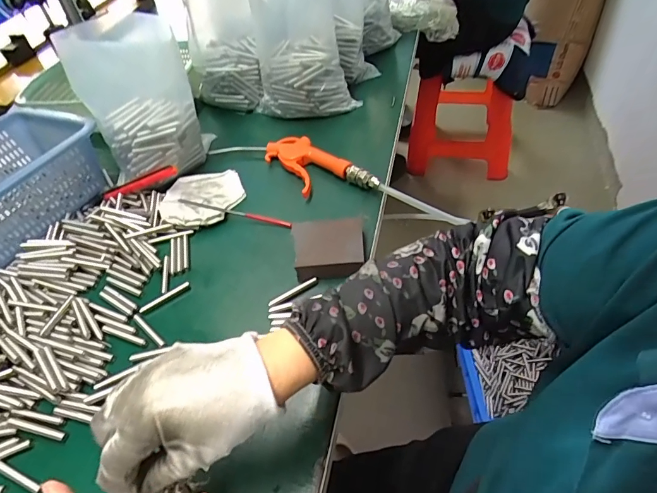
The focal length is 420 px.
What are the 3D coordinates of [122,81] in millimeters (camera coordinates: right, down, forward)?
(-277, -222, 562)

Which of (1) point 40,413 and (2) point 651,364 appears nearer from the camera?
(2) point 651,364

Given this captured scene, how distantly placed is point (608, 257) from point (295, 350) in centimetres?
19.3

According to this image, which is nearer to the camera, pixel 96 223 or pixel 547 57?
pixel 96 223

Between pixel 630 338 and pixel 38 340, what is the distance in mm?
510

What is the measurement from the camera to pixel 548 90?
219.5cm

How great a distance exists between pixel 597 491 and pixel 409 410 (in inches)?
35.72

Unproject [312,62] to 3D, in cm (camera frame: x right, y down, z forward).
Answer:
(-2.6, -29.3, 66.5)

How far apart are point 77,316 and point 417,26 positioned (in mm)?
847

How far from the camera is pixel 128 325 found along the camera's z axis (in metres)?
0.450

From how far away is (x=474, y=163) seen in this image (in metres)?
1.842

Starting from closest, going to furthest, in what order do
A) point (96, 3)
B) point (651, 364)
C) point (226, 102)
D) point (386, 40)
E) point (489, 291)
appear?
point (651, 364) < point (489, 291) < point (226, 102) < point (386, 40) < point (96, 3)

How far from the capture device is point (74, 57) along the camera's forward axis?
529mm

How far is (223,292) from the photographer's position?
1.553 ft

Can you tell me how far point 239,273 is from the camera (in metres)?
0.488

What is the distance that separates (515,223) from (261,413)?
22.6 cm

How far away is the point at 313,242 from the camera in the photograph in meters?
0.456

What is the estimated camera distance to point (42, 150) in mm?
667

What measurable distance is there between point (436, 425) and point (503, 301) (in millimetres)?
865

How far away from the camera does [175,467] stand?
0.254m

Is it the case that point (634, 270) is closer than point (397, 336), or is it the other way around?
point (634, 270)

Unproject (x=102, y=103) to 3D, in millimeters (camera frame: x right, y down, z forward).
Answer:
(-314, -199, 580)

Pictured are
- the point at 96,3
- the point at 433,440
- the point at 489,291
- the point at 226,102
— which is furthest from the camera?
the point at 96,3
